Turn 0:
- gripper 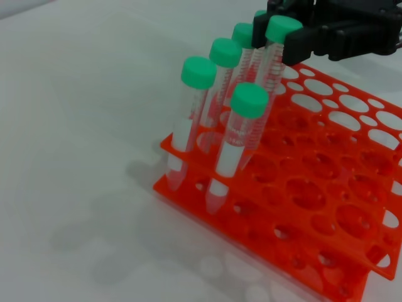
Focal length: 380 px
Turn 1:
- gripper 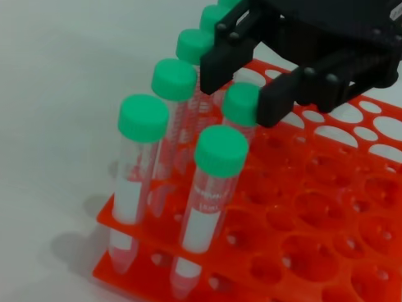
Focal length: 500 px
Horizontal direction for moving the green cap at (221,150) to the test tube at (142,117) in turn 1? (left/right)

Left.

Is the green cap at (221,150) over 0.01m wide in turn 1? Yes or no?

Yes.

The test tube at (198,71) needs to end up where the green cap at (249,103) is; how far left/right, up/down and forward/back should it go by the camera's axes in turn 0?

0.03m to the right / 0.02m down / 0.01m back.

